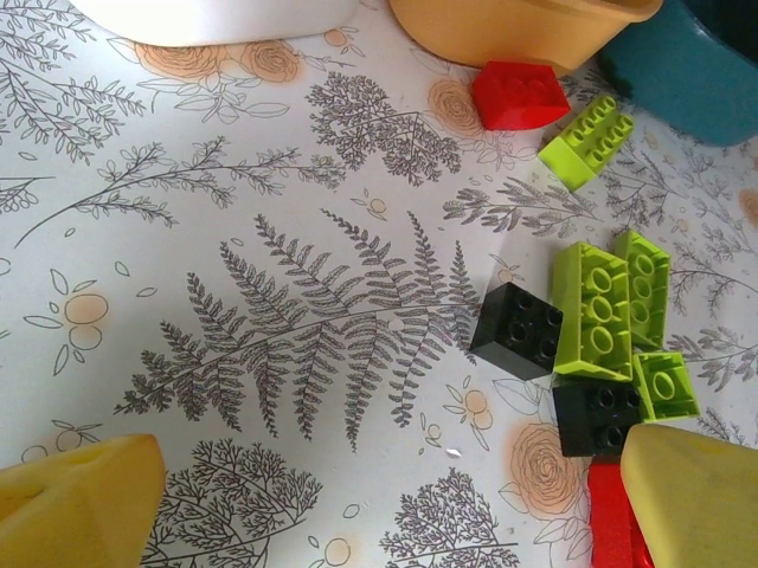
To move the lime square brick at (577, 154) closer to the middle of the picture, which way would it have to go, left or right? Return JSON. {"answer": "left"}
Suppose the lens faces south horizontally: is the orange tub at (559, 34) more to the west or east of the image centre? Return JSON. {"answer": "west"}
